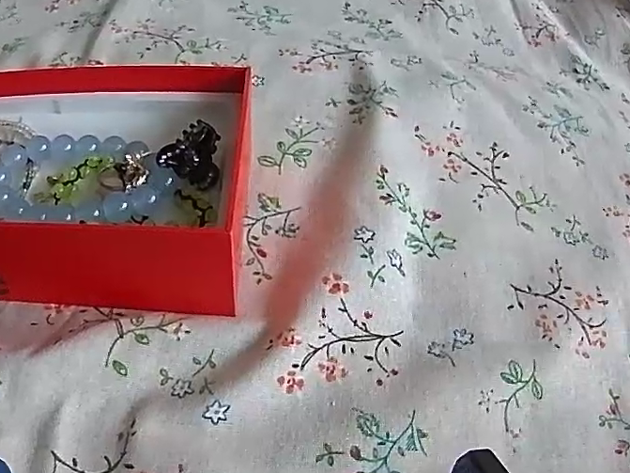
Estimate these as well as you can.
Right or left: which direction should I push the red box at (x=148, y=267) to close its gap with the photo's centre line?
Right
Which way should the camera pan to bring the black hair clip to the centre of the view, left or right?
Left
